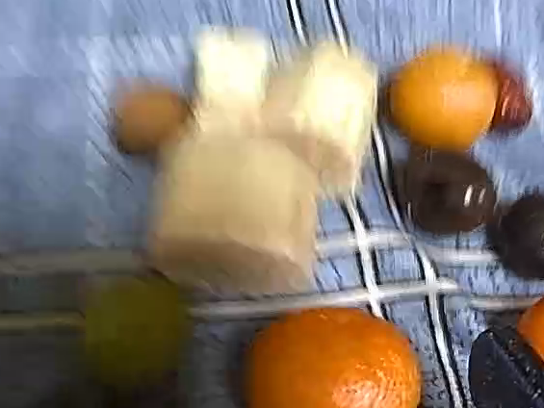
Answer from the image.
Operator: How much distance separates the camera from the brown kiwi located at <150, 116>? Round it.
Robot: 15 cm
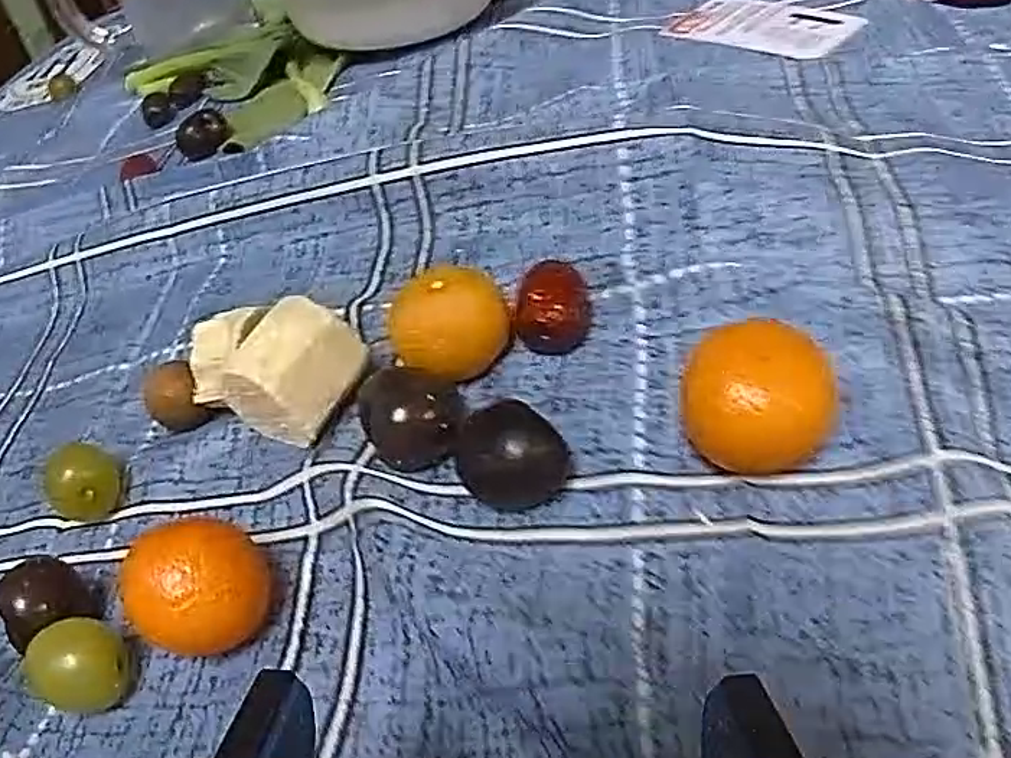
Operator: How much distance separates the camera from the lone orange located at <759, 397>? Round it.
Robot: 18 cm
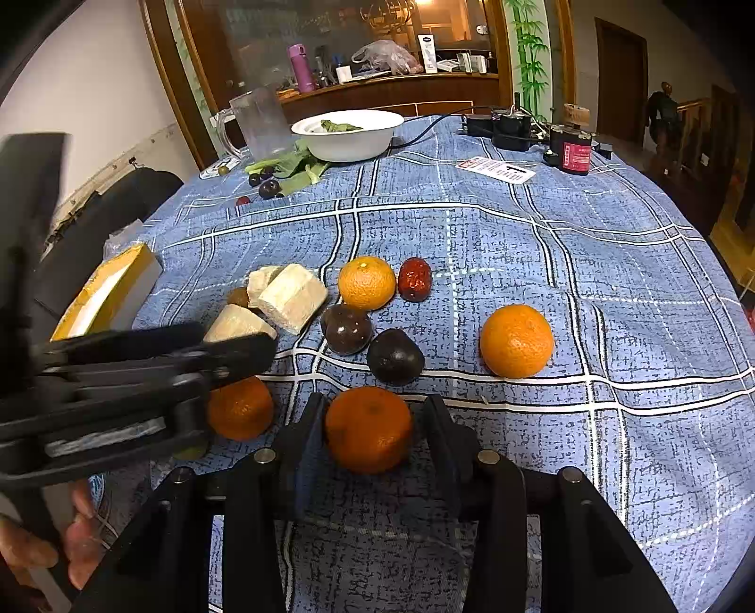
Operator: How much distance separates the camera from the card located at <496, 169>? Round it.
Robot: 28 cm
